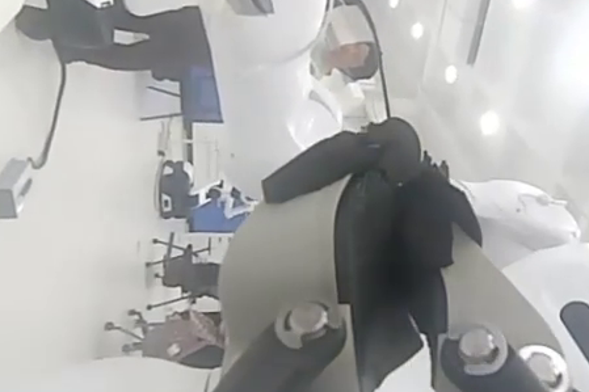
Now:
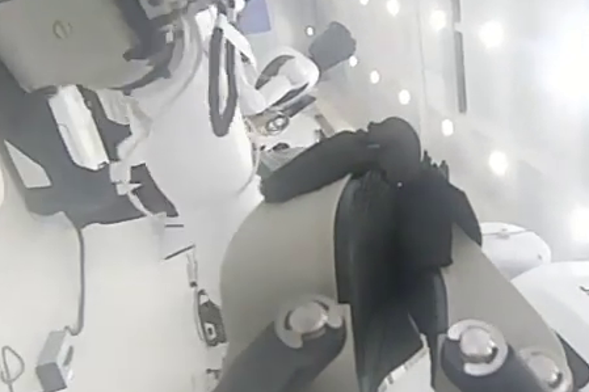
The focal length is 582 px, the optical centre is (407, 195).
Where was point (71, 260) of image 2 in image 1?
[48, 92]
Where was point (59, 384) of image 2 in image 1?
[10, 213]
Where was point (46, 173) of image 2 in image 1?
out of view
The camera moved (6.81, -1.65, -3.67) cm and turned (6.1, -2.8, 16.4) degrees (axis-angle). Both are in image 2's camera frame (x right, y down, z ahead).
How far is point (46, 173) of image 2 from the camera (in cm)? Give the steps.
In image 1: out of view, so can't triangulate
Depth ≈ 245.1 cm
